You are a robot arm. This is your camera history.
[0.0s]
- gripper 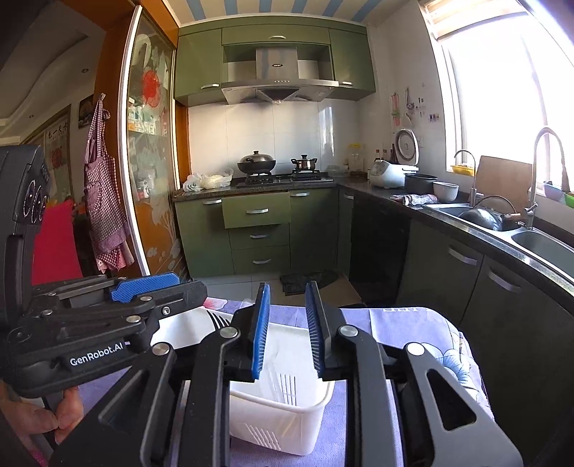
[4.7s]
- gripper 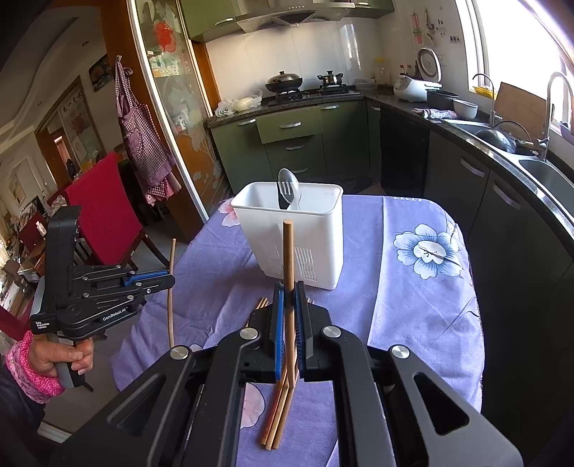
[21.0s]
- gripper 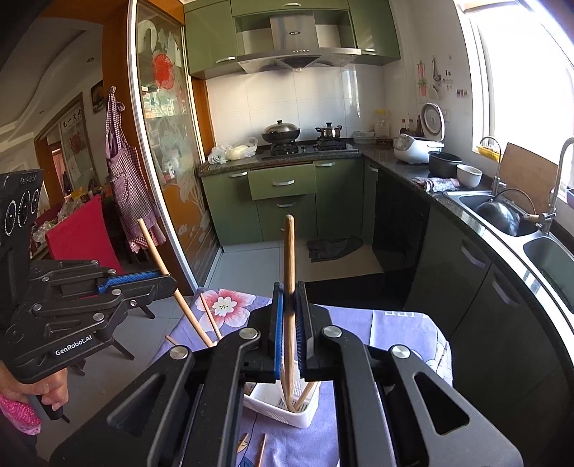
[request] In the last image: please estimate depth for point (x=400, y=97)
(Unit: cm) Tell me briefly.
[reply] The depth is 148.4 cm.
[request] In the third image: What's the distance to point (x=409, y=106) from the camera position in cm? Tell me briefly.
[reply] It's about 140.4 cm away.
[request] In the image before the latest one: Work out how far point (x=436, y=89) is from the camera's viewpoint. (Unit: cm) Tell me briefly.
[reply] The camera is 87.8 cm from point (x=436, y=89).
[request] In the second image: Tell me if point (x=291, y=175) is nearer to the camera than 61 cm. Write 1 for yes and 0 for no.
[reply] 1
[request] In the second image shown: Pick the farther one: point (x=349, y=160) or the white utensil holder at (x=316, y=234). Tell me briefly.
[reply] Point (x=349, y=160) lies farther out.
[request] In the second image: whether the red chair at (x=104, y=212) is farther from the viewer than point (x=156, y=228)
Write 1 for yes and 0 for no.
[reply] 0
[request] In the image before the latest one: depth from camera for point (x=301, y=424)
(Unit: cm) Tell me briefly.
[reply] Point (x=301, y=424) sits about 19.9 cm away.
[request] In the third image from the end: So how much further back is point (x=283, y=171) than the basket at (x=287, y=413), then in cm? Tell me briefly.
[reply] Around 201.2 cm deeper.
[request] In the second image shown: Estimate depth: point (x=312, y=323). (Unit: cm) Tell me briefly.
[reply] That's 9.2 cm.
